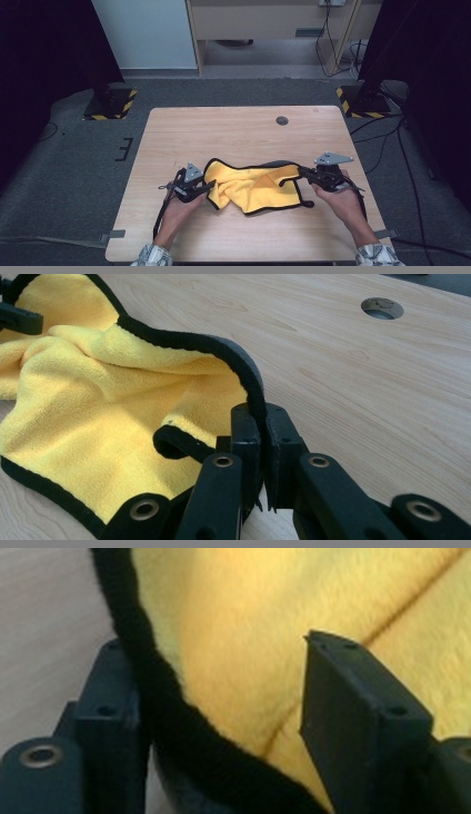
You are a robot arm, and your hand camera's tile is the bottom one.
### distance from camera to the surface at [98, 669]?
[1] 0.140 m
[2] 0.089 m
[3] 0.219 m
[2] 0.089 m

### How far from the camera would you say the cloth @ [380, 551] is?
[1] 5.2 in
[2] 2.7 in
[1] 5.2 in

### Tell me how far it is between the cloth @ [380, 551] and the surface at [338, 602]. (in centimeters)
1.7 cm

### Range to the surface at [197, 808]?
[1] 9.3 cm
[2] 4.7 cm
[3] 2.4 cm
[1] 9.3 cm

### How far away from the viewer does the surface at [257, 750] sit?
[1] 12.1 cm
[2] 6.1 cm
[1] 12.1 cm

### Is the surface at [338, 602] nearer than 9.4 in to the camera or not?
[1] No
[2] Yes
[2] Yes

